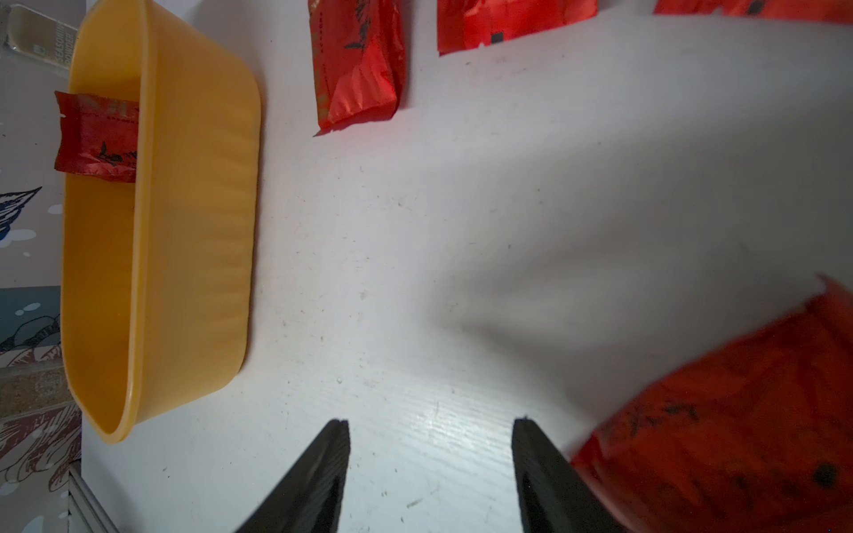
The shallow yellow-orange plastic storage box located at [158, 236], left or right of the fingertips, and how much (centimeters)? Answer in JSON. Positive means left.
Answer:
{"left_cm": 13.5}
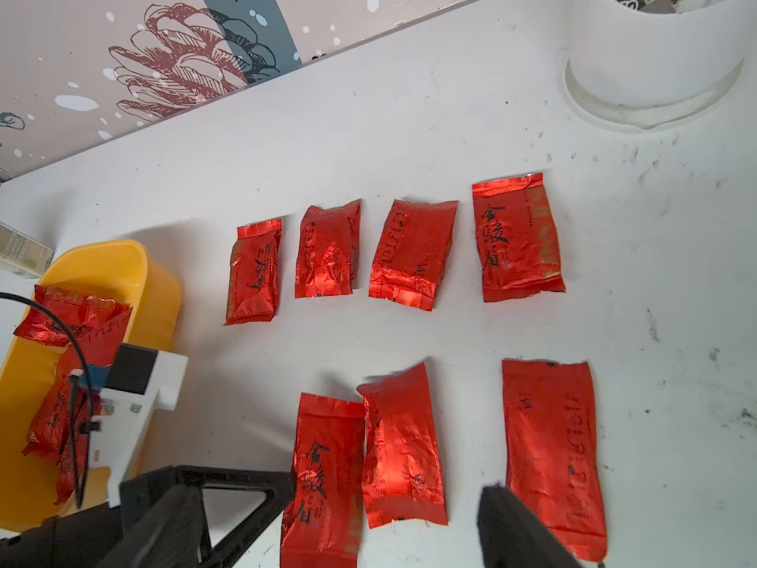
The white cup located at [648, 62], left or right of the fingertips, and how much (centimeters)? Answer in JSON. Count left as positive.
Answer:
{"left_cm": -20.8}
